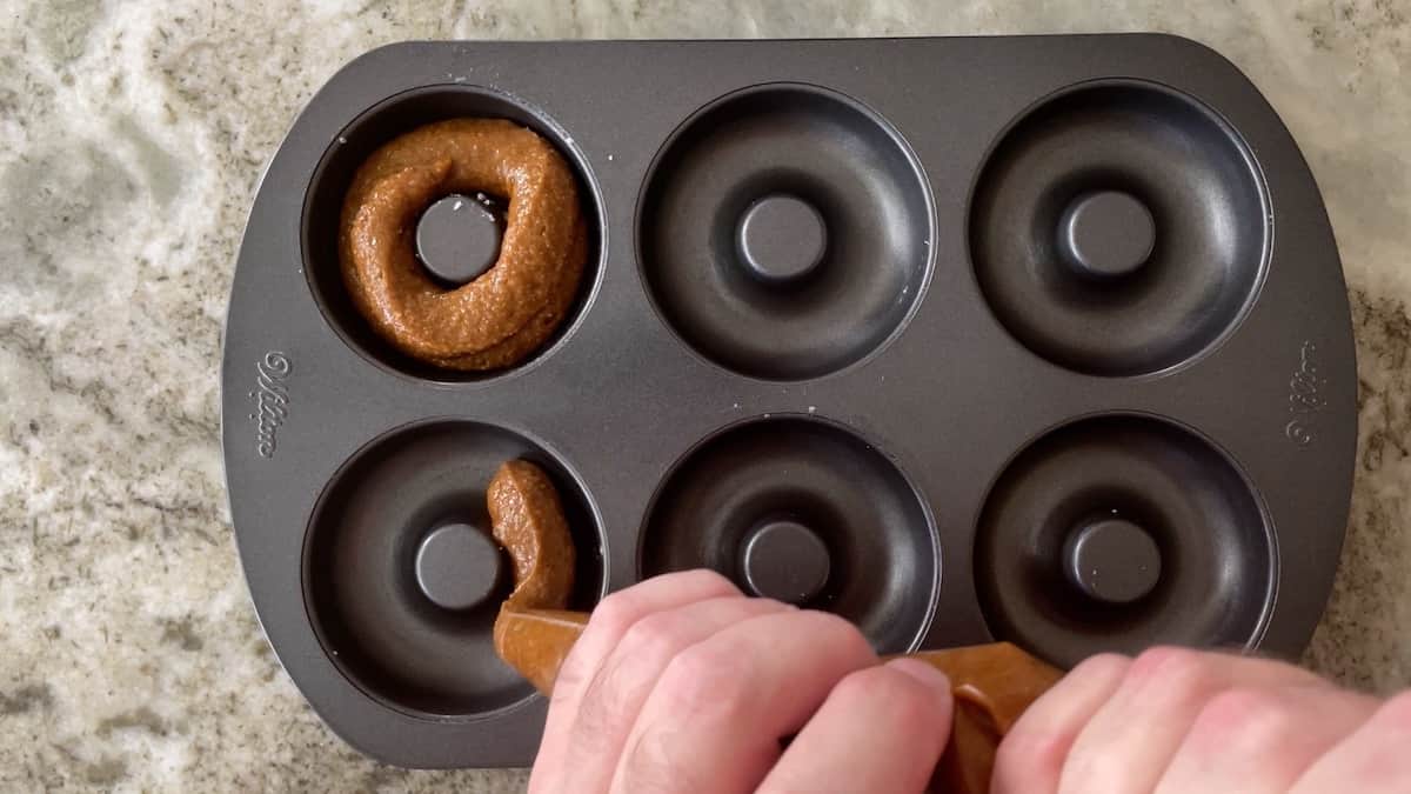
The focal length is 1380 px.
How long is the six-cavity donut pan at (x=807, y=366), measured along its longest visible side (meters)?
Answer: Approx. 0.307 meters
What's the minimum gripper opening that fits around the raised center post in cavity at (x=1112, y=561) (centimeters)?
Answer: Approx. 2.7 centimeters
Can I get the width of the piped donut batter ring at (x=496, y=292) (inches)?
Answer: Approx. 2.7 inches
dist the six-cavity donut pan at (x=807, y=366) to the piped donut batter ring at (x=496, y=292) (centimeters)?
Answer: Approx. 9.1 centimeters
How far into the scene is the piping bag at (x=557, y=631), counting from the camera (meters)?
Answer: Approx. 0.349 meters
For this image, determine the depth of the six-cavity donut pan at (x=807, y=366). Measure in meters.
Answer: Approx. 0.398 meters
